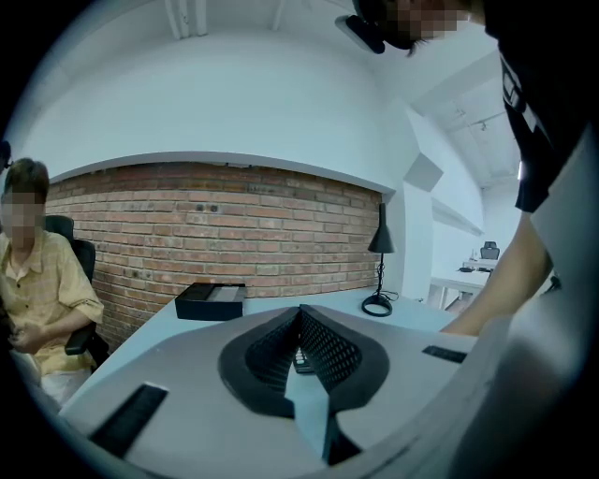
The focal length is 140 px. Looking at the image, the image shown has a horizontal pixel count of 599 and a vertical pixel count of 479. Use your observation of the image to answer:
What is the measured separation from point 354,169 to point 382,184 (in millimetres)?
221

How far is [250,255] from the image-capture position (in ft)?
2.145

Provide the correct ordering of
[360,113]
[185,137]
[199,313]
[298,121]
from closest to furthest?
[199,313] < [185,137] < [298,121] < [360,113]

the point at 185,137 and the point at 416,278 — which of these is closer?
the point at 185,137

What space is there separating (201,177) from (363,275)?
3.569ft

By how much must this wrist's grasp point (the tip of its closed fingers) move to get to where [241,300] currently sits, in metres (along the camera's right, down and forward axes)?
(-0.217, 0.172, 0.355)

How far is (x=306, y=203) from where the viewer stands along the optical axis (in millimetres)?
745

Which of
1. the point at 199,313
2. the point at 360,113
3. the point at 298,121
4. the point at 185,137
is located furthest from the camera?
the point at 360,113

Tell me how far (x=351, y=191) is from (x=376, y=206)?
23.4 cm

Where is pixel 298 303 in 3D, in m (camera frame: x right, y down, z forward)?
(-0.009, 0.314, 0.642)

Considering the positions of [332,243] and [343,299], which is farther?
[332,243]

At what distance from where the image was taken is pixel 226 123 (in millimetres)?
487

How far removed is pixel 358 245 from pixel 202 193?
919 millimetres

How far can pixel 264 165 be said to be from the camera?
61.4 cm

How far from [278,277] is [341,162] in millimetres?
674

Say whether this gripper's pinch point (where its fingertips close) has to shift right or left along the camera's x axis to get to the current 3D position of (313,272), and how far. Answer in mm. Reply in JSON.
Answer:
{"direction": "right", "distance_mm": 64}

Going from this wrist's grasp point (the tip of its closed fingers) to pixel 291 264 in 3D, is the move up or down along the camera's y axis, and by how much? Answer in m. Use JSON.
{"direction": "down", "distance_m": 0.080}

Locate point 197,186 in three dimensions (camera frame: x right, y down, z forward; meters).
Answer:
(-0.497, -0.251, 0.572)

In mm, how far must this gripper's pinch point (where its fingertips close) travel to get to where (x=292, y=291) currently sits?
650

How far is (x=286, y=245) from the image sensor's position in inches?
27.97

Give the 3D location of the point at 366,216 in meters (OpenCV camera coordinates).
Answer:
(0.438, -0.144, 0.872)

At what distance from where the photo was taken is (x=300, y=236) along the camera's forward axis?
733mm

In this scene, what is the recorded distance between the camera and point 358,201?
2.805 feet

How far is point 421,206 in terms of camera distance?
2.608 ft

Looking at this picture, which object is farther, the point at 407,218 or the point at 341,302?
the point at 407,218

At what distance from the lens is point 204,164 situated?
1.894 ft

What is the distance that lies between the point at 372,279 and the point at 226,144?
113.2cm
